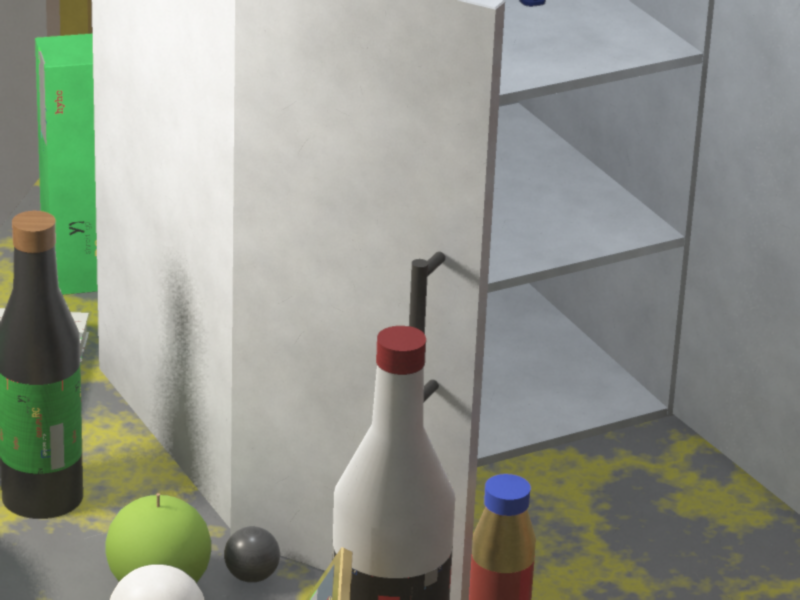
Query: 0.9 meters: is the ball at 252,554 farther than that from the camera? True or false?
Result: True.
Query: 4 meters: is the spot at 593,416 farther than that from the camera? True or false?
Result: False.
Query: 3.8 meters: is the bottle at 397,487 farther than that from the camera? True or false?
Result: False.
Query: 0.81 meters: is the spot at 289,461 farther than that from the camera? True or false?
Result: True.
Query: 0.84 meters: is the spot at 163,265 farther than that from the camera? True or false?
Result: True.
